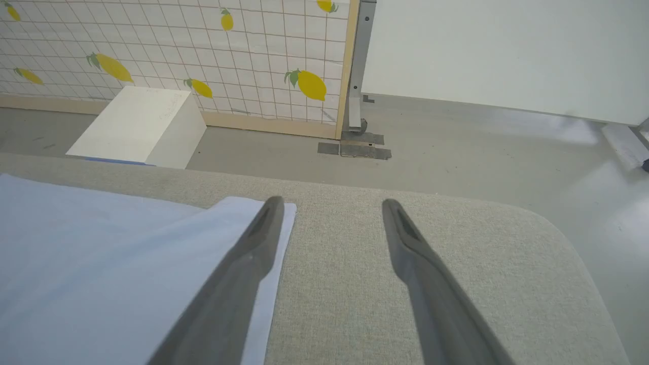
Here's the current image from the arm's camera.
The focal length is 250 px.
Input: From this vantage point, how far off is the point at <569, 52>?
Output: It's about 73.9 cm away.
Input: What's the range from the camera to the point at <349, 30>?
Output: 57.5 cm or so.
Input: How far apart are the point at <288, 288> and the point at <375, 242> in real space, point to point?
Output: I get 10.6 cm.
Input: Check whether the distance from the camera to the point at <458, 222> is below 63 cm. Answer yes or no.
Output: Yes
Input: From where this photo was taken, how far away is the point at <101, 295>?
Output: 22.1 cm or so.
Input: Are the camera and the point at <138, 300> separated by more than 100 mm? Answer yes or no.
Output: Yes
